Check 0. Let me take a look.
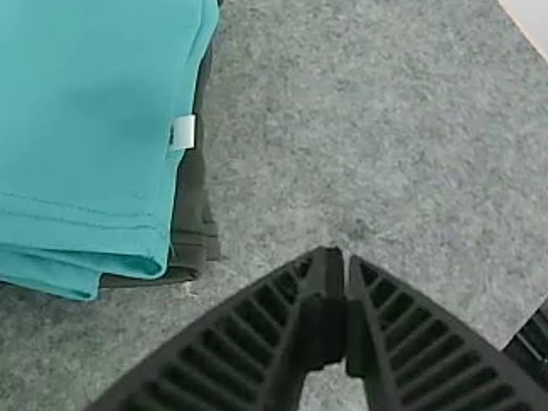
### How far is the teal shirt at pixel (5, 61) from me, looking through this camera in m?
approximately 0.311 metres

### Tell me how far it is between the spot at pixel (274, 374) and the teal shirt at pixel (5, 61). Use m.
approximately 0.243 metres

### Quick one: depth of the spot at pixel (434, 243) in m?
approximately 0.424 metres

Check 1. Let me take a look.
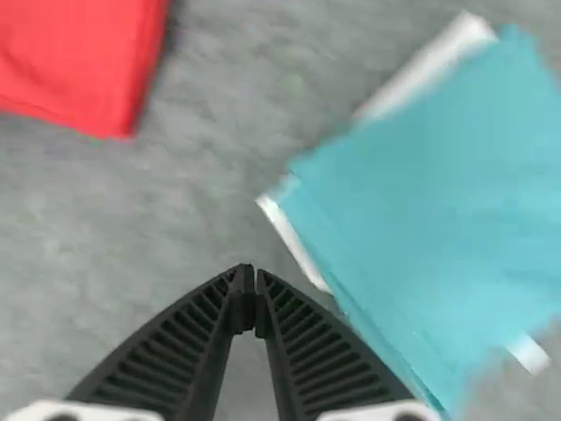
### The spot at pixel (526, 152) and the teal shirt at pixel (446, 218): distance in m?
approximately 0.057 metres

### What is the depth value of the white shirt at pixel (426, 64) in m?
approximately 0.270 metres

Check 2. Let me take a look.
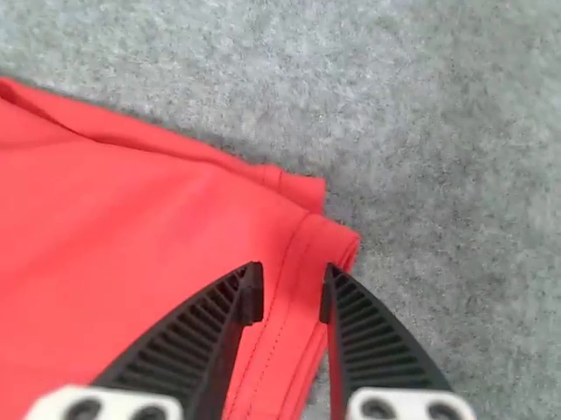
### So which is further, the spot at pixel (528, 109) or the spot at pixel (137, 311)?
the spot at pixel (528, 109)

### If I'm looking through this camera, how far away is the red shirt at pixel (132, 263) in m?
approximately 0.157 metres

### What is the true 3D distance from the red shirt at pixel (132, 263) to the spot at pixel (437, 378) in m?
approximately 0.120 metres

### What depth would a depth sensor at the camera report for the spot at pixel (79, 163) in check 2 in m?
approximately 0.153 metres

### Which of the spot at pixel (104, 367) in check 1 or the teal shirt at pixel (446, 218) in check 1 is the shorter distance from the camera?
the spot at pixel (104, 367) in check 1

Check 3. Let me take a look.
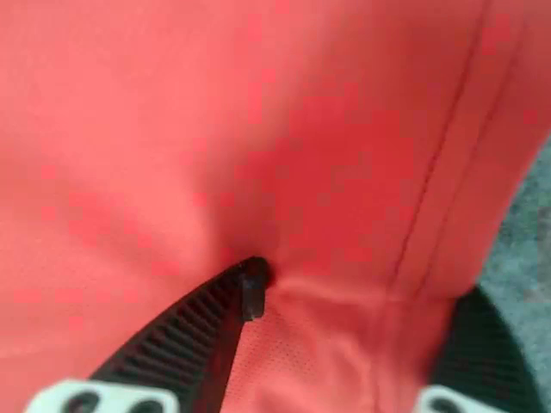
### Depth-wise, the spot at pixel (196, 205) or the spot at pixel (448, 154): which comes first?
the spot at pixel (448, 154)

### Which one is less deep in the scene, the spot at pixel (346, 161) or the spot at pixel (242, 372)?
the spot at pixel (346, 161)

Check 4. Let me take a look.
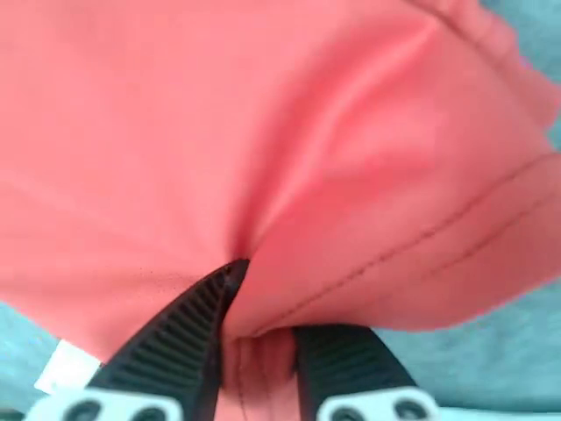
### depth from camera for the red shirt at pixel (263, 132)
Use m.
approximately 0.122 metres

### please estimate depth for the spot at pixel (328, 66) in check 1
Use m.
approximately 0.271 metres

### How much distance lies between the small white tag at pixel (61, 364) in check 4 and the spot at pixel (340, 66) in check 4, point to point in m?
approximately 0.200 metres

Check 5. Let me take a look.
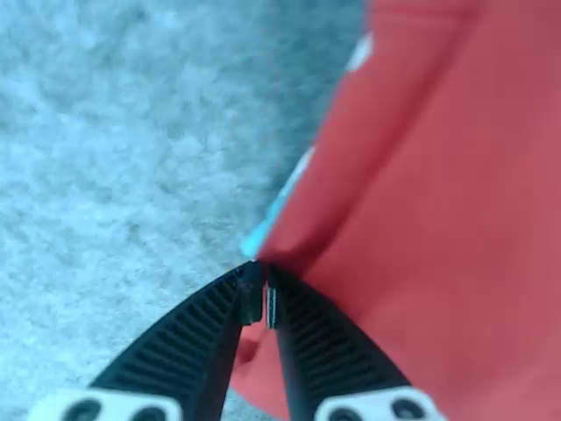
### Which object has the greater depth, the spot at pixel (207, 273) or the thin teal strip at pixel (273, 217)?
the spot at pixel (207, 273)

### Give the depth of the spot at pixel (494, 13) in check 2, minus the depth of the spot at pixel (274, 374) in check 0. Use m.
0.078 metres

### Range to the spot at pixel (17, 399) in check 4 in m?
approximately 0.223 metres

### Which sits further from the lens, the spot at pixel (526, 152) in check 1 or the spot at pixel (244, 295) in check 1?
the spot at pixel (526, 152) in check 1

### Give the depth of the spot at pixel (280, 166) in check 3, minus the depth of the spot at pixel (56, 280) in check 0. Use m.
-0.186 metres

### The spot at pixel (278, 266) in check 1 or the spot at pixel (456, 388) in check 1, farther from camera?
the spot at pixel (278, 266) in check 1

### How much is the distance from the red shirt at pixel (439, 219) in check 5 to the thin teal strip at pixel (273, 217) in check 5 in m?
approximately 0.057 metres

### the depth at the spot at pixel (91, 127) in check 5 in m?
approximately 0.138 metres

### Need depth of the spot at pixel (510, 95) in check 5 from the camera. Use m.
approximately 0.114 metres

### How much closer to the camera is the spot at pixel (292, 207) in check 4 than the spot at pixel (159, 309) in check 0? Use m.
0.237 metres

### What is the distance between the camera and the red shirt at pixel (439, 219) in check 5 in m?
approximately 0.132 metres

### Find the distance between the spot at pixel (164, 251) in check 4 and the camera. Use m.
approximately 0.149 metres

